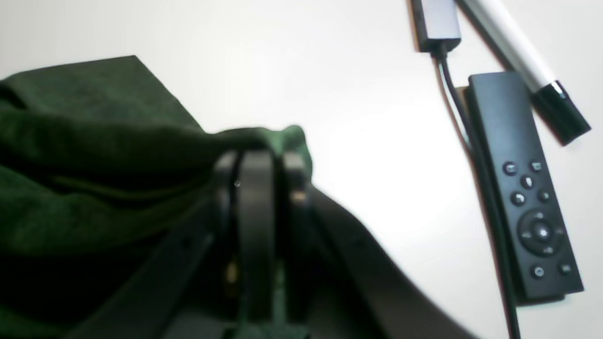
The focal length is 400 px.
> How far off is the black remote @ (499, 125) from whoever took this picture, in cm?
26.9 centimetres, roughly.
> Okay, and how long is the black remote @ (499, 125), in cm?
About 15.4 centimetres, I think.
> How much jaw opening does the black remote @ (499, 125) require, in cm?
It's about 4.2 centimetres across.
